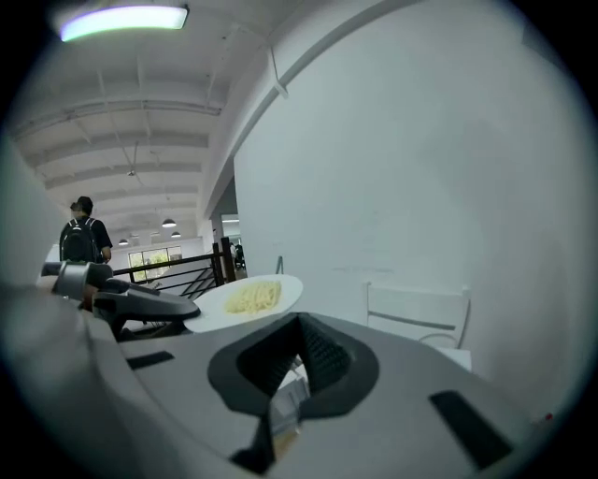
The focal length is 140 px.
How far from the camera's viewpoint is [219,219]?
3.629 m

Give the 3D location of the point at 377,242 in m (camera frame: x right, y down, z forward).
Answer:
(0.294, 0.015, 0.491)

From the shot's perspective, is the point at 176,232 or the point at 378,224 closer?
the point at 378,224

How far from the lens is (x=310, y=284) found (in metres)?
0.735

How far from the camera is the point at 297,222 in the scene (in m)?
0.767

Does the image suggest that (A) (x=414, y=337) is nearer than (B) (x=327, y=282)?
Yes

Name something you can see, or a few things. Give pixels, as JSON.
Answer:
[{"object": "plate", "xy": [248, 300]}, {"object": "person", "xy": [82, 236]}]

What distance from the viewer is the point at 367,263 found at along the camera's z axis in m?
0.522

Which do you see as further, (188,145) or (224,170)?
(188,145)

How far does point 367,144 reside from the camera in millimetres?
454

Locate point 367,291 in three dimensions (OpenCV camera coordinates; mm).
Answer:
(267, 206, 499)

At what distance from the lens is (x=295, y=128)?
68.4 cm

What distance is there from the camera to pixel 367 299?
1.614ft

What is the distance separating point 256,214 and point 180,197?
424.1 centimetres

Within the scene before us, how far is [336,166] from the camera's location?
560 mm

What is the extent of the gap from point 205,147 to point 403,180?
3413mm

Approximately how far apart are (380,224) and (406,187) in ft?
0.522

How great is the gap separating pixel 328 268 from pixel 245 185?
1065 millimetres
